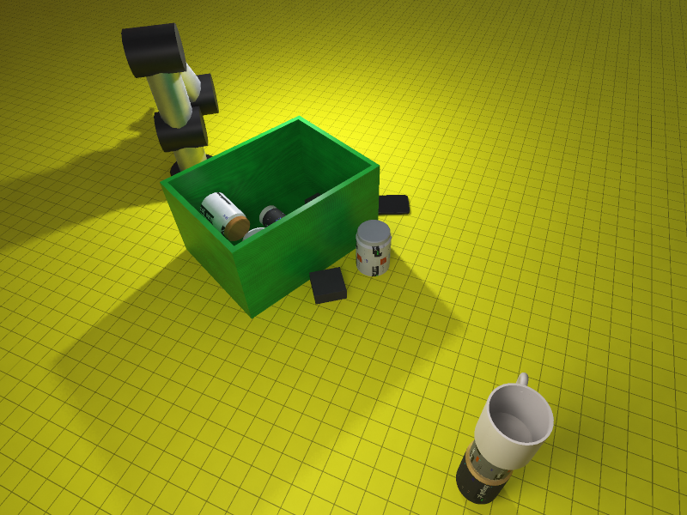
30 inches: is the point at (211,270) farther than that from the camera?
yes
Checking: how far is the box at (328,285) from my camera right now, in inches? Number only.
42.7
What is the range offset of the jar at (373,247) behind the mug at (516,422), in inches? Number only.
16.3
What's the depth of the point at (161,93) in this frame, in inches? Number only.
46.0
